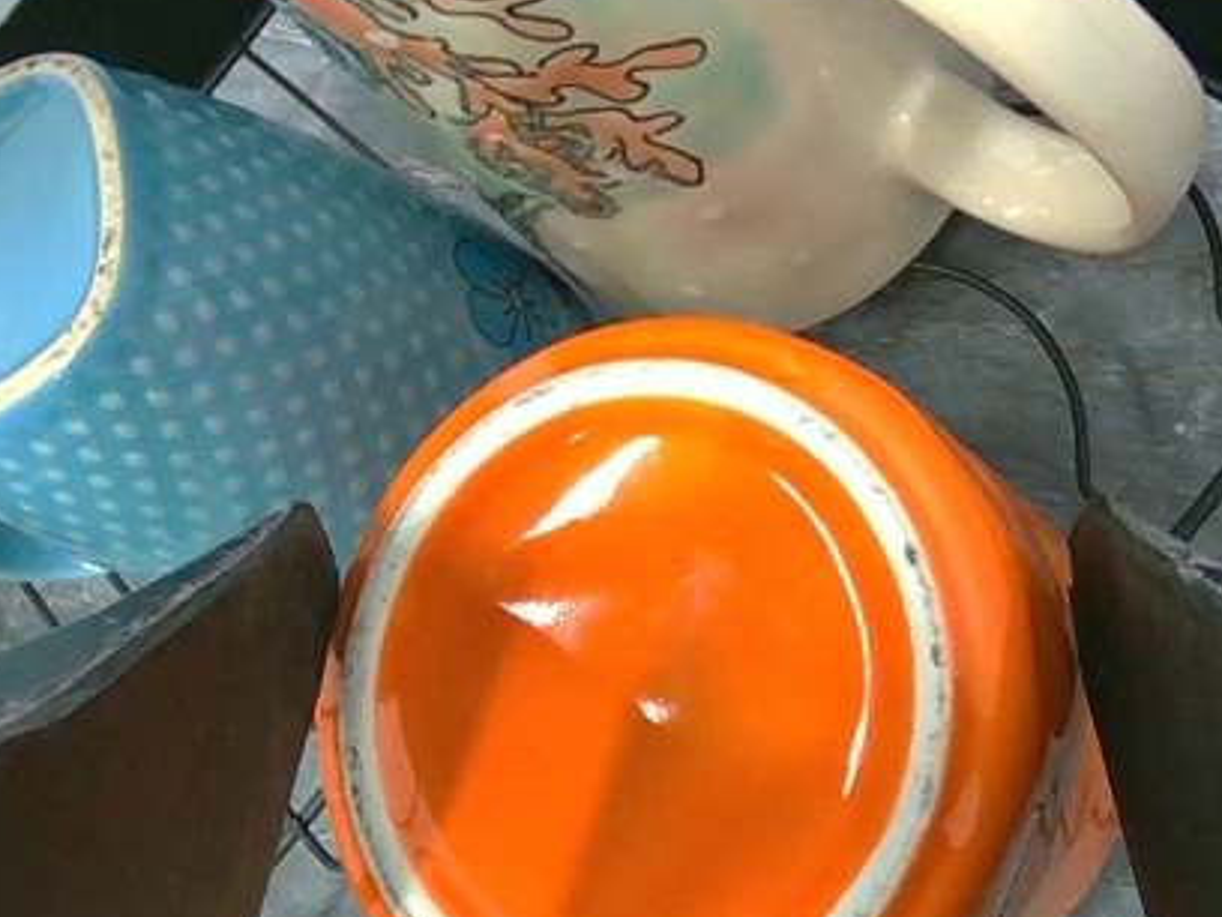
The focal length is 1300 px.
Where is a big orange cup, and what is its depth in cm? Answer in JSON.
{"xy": [714, 777], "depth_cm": 12.6}
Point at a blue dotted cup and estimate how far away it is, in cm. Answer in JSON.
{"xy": [166, 313], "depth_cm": 15.6}
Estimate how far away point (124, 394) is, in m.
0.16
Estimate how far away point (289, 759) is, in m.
0.13
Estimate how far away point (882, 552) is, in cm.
12.3
